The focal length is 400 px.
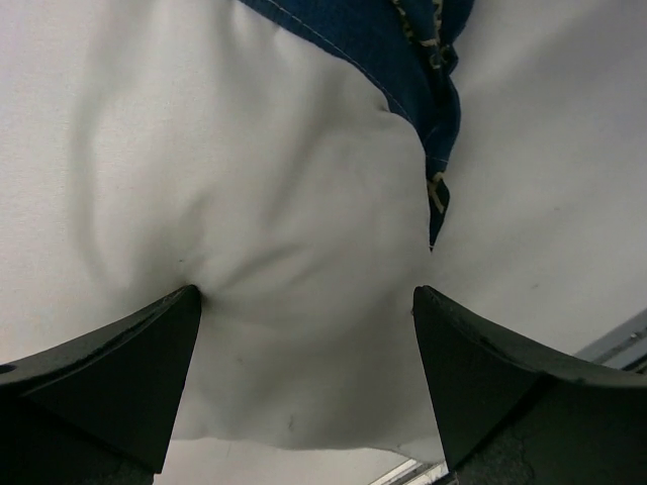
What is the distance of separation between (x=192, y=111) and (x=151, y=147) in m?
0.02

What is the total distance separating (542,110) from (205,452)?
36.6cm

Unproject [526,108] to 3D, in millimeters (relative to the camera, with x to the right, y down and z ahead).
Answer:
(147, -100, 282)

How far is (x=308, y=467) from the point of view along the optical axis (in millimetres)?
306

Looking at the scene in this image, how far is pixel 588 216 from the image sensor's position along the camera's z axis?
10.95 inches

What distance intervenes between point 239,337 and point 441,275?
17.8cm

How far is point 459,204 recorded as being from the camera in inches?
11.41

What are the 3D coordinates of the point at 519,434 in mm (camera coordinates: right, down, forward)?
(36, 34, 71)

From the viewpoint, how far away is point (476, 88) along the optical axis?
287 millimetres

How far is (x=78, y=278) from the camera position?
0.16 meters

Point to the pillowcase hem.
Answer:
(404, 52)

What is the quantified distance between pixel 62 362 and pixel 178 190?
79 mm

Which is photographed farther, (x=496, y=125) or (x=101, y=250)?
(x=496, y=125)

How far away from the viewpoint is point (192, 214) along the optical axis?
0.15 meters

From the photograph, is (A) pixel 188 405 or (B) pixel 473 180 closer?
(A) pixel 188 405

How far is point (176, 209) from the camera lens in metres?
0.15

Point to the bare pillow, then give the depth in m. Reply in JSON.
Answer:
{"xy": [284, 232], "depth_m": 0.149}

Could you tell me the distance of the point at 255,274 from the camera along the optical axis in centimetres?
15.2

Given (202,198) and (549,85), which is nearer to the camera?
(202,198)
